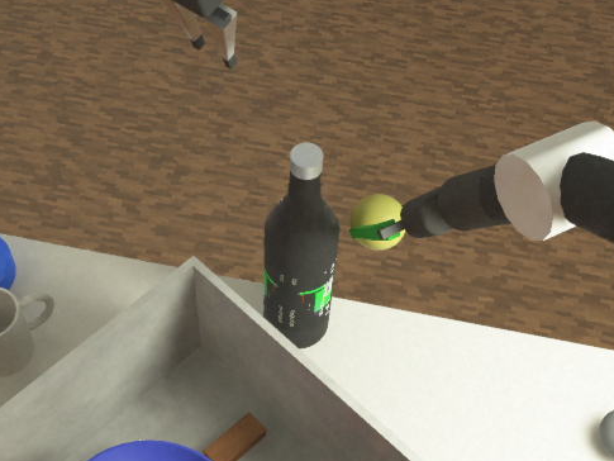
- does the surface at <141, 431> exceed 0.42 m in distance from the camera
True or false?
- true
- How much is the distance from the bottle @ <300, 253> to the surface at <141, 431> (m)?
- roughly 0.272 m
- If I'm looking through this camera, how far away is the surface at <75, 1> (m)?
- roughly 2.682 m
